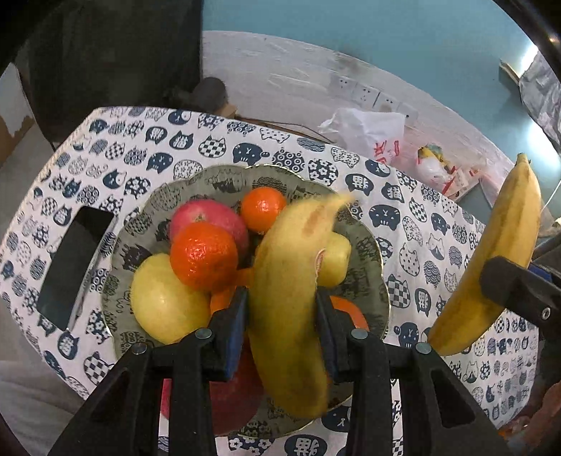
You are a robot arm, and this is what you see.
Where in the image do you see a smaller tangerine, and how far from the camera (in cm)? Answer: (x=263, y=208), 19.9 cm
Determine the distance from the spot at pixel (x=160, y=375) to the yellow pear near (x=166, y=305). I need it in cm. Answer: 8.1
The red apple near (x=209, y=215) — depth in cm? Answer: 17.9
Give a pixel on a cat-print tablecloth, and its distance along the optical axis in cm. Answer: (x=424, y=244), 24.8 cm
